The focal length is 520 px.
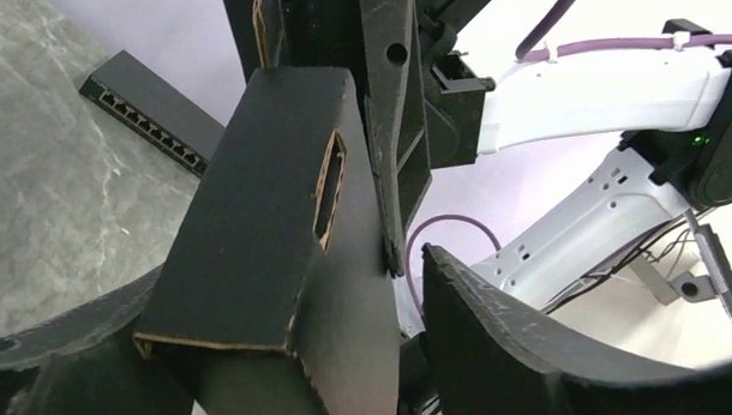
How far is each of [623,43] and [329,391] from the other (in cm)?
37.1

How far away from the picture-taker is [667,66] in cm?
35.8

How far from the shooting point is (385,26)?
0.19 metres

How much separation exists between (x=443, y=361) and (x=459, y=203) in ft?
2.32

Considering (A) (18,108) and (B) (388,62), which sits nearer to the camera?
(B) (388,62)

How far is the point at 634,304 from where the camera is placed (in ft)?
3.78

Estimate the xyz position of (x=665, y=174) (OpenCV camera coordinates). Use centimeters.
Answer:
(23.5, -2.6, 41.6)

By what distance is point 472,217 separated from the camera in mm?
821

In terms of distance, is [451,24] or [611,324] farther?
[611,324]

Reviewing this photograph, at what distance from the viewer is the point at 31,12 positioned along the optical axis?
0.55 metres

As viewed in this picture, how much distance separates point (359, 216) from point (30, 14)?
58.8 centimetres

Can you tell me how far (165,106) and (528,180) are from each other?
0.53 metres

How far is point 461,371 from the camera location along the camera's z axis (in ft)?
0.32

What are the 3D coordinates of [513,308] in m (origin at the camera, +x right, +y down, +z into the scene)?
(0.027, 0.019, 0.097)

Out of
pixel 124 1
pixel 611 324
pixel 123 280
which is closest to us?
pixel 123 280

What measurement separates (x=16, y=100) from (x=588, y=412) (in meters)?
0.52

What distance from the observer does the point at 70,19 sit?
1.951 feet

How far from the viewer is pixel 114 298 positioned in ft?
0.32

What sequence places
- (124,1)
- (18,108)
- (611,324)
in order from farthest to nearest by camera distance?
(611,324) → (124,1) → (18,108)

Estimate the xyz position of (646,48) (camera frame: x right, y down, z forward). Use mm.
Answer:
(202, -115, 378)

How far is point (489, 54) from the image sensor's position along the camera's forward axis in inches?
27.80

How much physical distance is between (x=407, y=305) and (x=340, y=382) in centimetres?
61.9
